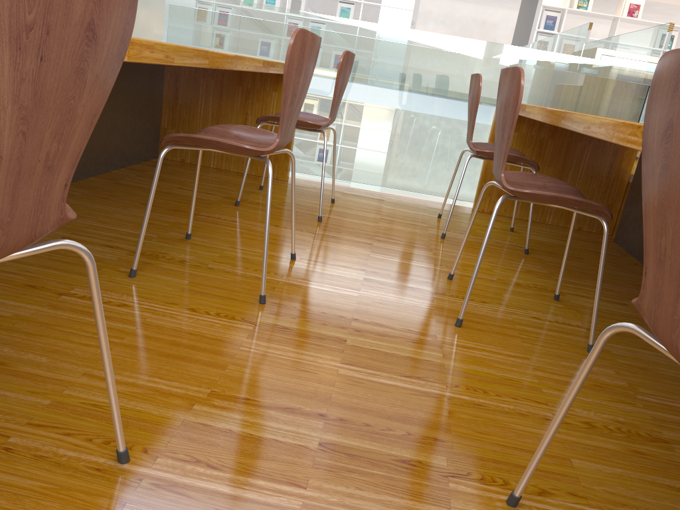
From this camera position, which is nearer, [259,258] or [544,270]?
[259,258]

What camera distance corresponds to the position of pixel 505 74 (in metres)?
1.58

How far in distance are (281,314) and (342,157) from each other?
74.9 inches

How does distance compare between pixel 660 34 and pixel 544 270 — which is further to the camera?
pixel 660 34

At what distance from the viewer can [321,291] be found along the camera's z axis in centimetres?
171

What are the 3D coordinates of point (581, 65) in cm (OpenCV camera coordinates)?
(184, -145, 449)

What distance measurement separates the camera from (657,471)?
3.60 feet

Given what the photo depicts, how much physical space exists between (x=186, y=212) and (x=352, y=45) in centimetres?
141

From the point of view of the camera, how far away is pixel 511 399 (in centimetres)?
127

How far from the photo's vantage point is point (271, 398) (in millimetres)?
1125

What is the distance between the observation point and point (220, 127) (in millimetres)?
1806

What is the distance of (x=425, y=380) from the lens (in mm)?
1290

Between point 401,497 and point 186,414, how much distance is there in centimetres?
39

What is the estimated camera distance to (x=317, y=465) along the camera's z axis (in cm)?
96

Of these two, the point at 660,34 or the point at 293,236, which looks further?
the point at 660,34

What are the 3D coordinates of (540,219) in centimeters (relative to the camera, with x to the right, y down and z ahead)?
(110, -20, 323)

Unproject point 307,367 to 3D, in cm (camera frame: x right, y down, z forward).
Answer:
(-7, 24, 126)

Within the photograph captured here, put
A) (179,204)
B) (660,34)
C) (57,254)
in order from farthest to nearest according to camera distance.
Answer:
(660,34) → (179,204) → (57,254)

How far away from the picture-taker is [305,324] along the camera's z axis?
1469 millimetres

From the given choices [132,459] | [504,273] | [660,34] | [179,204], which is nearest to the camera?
[132,459]

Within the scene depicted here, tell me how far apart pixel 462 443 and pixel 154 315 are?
0.75 metres

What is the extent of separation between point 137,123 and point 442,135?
1590mm

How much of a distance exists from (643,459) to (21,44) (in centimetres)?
120
